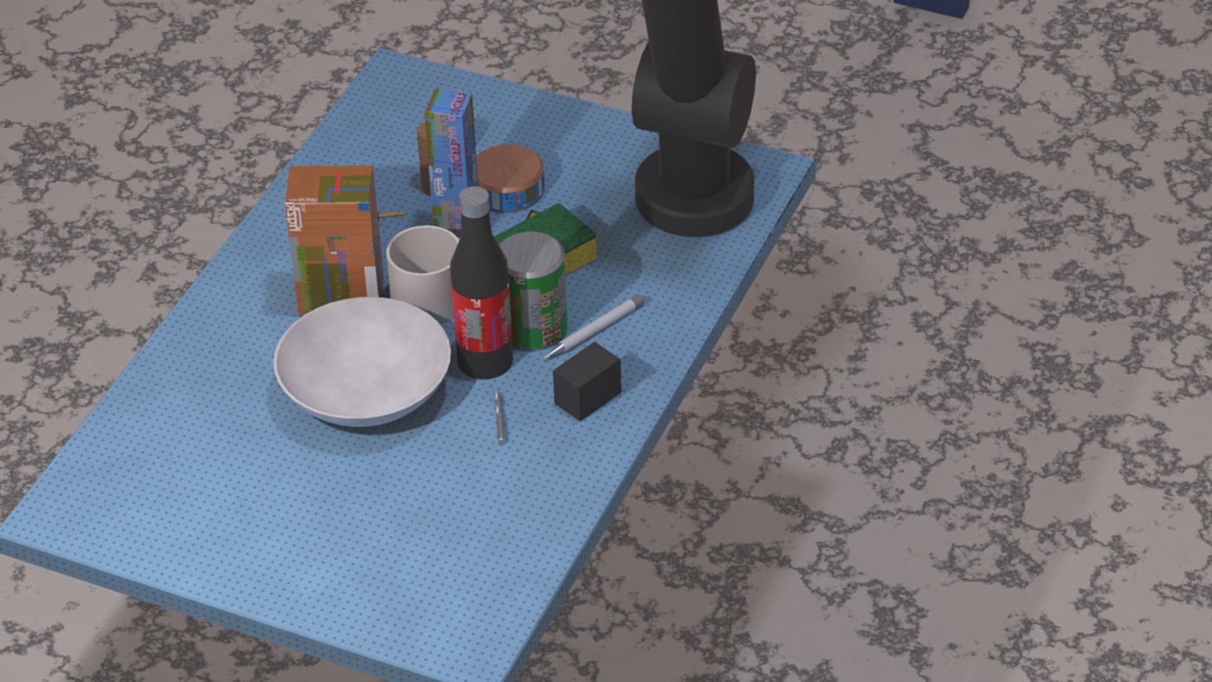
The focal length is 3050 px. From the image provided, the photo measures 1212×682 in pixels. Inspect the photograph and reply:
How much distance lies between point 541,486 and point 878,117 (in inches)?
62.65

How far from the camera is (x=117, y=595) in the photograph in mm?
3893

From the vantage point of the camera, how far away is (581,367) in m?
3.181

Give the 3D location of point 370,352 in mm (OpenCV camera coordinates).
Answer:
(-252, 13, 3268)

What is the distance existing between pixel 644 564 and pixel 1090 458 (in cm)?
61.8

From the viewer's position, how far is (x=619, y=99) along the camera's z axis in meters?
4.611

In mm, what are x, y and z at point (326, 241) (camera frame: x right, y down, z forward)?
(-297, -106, 3246)

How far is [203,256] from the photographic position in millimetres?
4369

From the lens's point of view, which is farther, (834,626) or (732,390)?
(732,390)

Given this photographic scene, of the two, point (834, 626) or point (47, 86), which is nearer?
point (834, 626)

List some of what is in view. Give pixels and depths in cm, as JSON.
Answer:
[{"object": "can", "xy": [511, 176], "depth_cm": 343.3}, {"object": "mug", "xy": [422, 269], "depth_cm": 335.3}]

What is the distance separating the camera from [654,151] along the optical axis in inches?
136.19

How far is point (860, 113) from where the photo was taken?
457.2 centimetres

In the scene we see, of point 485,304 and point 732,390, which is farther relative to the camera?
point 732,390

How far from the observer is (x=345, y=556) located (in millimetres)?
3060

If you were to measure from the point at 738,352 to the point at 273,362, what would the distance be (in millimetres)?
1132

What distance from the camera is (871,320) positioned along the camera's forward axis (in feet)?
13.904

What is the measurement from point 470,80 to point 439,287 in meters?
0.429
